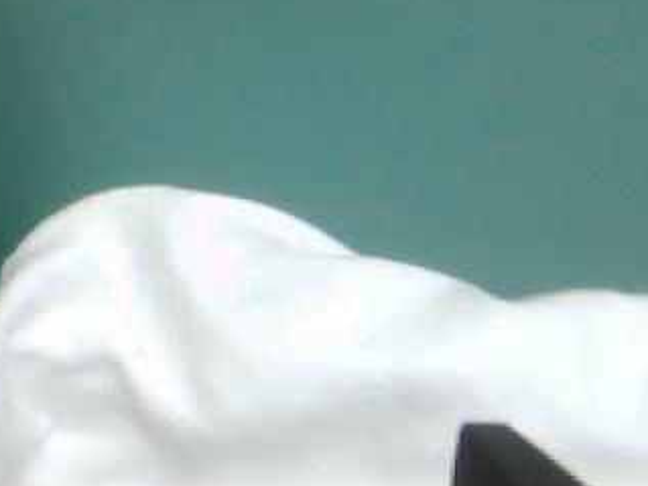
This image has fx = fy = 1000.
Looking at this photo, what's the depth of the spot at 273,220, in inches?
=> 10 in
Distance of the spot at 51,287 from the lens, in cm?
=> 23 cm
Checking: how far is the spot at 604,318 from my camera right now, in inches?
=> 10 in
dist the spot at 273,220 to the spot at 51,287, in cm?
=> 6 cm
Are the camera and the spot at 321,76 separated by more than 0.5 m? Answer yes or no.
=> No
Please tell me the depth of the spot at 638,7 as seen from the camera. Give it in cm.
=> 28 cm
